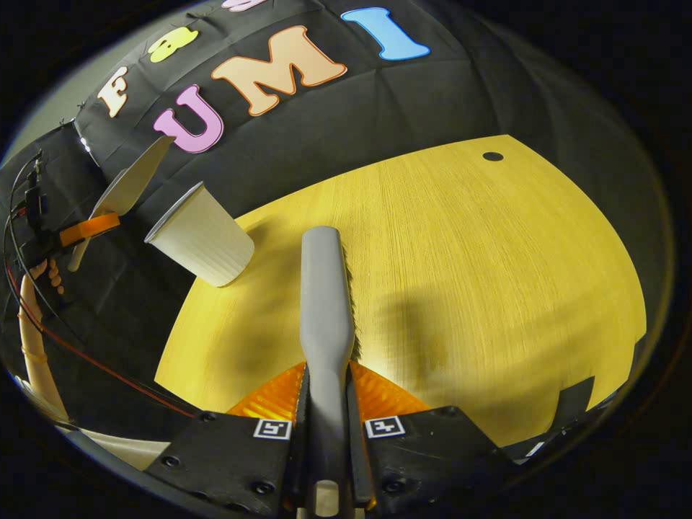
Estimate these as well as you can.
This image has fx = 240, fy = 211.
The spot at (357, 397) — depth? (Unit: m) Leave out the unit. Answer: 0.092
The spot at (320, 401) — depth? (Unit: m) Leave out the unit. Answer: 0.091
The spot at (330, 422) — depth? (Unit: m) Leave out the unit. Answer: 0.081
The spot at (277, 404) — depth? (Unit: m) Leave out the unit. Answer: 0.082
